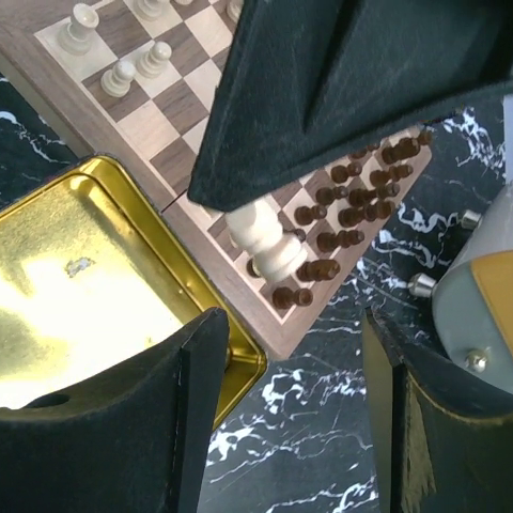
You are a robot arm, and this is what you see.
Relative to the TCP, is the brown pawn located at 288,298 off to the right? Return a boolean. -> false
Before grasping the gold tin located at 67,283, should you move the gripper right? Return a boolean. -> false
Would the tool's pointing direction hit within 49 millimetres of the board located at 143,127? Return a boolean. -> false
The brown pawn located at 288,298 — how far ahead of the fingertips along the approach axis (mm)? -> approx. 118 millimetres
